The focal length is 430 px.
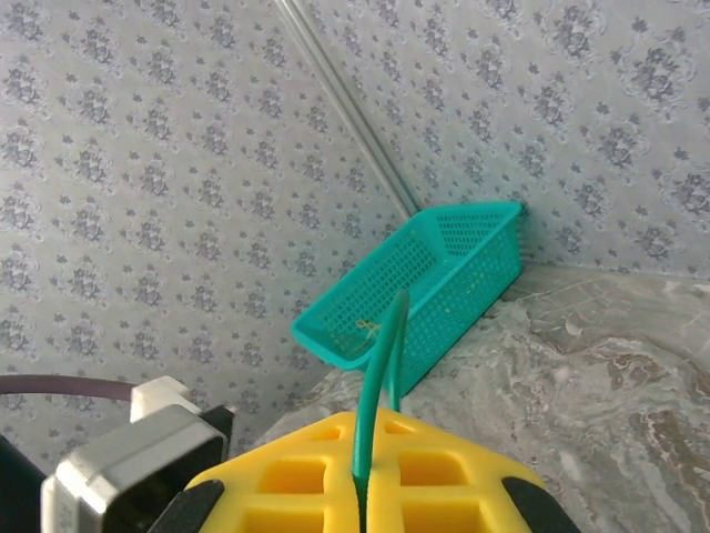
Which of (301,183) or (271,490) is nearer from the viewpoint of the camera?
(271,490)

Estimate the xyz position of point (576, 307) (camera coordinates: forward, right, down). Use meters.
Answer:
(0.542, 0.276, 0.050)

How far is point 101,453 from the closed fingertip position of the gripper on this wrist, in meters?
0.079

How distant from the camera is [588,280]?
56.9 cm

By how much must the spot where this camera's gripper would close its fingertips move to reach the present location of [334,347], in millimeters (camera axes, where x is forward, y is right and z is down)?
(637, -38, 99)

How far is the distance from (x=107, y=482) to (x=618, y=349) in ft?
1.593

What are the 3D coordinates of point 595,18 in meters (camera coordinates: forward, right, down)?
(0.396, 0.221, -0.230)

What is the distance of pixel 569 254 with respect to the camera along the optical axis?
2.055 feet

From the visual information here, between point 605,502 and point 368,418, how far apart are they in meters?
0.372

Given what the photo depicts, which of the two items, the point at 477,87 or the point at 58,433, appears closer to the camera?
the point at 477,87

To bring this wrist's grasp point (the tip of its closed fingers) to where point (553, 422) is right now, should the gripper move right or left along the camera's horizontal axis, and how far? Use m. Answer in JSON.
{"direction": "right", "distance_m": 0.195}

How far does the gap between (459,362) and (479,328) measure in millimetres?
67

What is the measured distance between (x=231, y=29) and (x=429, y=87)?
0.345 metres

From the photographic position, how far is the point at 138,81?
65.1cm

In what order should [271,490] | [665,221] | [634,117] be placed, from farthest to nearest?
[665,221], [634,117], [271,490]

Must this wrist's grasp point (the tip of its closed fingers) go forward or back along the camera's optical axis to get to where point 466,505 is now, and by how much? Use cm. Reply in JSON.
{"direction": "back", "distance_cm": 3.5}

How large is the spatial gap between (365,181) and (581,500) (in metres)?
0.616

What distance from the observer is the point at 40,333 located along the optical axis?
24.53 inches

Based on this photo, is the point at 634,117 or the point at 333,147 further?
the point at 333,147

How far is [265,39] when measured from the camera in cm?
72.6

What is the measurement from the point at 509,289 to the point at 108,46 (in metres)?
0.696

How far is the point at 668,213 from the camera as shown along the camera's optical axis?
466mm

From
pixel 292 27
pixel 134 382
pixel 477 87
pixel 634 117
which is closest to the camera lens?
pixel 634 117

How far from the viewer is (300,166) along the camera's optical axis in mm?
771

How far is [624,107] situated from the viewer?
0.428m

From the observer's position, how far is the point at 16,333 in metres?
0.611

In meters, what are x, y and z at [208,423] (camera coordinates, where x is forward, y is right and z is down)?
(0.144, -0.049, 0.052)
